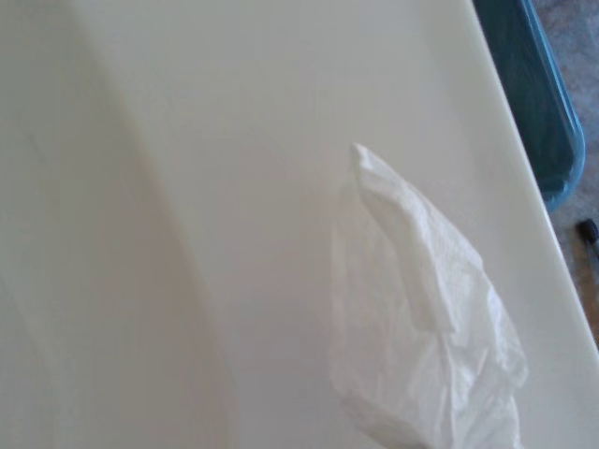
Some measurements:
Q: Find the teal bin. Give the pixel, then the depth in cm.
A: (x=533, y=84), 63.6 cm
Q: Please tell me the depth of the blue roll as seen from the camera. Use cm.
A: no blue roll in this image
